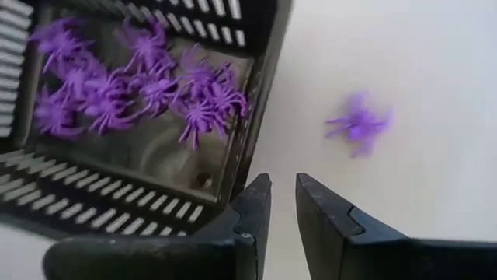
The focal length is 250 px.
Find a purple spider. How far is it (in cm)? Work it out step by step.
Pixel: (54, 113)
Edges: (41, 90), (65, 137)
Size in pixels = √((65 − 41)² + (137 − 90)²) = 53 px
True size ≈ 3.4 cm
Distance = focal length × true size ÷ size in pixels = 250 × 3.4 ÷ 53 = 16.0 cm
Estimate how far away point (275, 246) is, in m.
0.152
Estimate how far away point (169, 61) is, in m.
0.150
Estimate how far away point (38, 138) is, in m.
0.163
